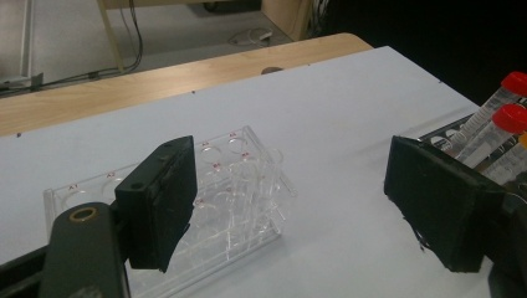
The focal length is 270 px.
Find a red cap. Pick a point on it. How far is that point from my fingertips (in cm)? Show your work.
Where the fingertips would meet: pixel (287, 153), depth: about 11.2 cm
Red cap: pixel (518, 86), depth: about 22.1 cm
Forward = object depth - fingertip depth = 22.1 - 11.2 = 10.9 cm
Right of the fingertips: about 20.1 cm
Down from the fingertips: about -5.4 cm
Straight-line distance = sqrt(forward^2 + right^2 + down^2) = sqrt(10.9^2 + 20.1^2 + (-5.4)^2) = 23.5 cm
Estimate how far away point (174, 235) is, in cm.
7.8
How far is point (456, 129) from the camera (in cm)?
26.7
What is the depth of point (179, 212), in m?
0.081
